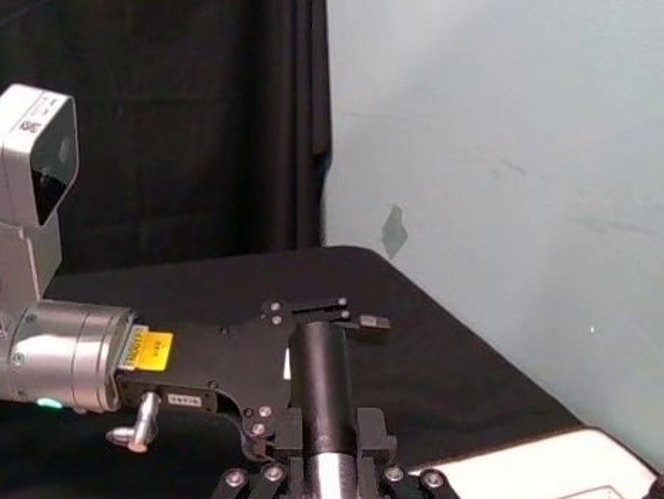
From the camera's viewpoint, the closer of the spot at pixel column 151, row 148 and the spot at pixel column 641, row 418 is the spot at pixel column 641, row 418.
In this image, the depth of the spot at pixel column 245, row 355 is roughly 30.6 cm.
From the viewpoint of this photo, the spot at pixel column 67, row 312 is 29.9 cm away.
